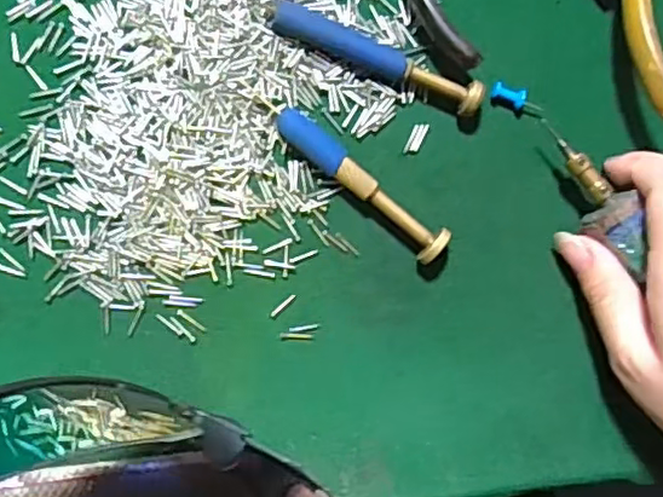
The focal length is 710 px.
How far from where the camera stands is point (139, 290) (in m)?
0.26

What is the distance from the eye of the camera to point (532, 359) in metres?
0.28

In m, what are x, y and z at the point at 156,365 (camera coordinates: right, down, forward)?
(-0.064, 0.043, 0.262)

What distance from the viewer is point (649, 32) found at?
0.877 ft

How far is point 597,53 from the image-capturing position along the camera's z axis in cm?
29.6

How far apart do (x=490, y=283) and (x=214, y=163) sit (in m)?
0.12

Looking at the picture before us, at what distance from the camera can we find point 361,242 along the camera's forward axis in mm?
276

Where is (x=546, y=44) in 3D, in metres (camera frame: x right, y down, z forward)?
(0.089, -0.085, 0.293)

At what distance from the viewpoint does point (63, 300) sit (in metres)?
0.26

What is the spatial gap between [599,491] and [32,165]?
3.642 ft

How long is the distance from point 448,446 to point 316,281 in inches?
3.19

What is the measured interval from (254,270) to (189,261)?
2.4 centimetres

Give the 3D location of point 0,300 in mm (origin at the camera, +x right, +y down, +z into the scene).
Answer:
(-119, 19, 258)

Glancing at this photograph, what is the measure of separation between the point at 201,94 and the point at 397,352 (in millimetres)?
123

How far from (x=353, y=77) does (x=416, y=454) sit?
0.15 meters

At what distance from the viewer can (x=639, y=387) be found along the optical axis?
253 millimetres

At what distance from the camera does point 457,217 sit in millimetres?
281

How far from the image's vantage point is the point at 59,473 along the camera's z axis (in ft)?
0.83
